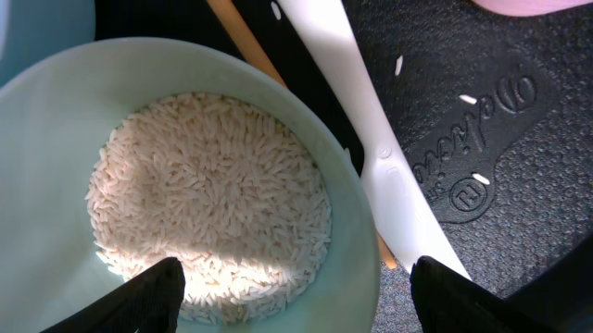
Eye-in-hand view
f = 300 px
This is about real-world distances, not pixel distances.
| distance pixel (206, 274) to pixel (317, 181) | 0.057 m. |
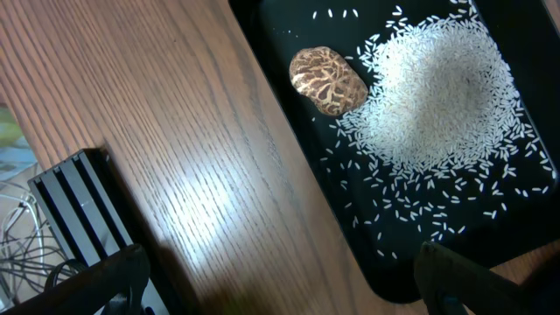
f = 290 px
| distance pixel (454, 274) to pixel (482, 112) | 0.203 m. |
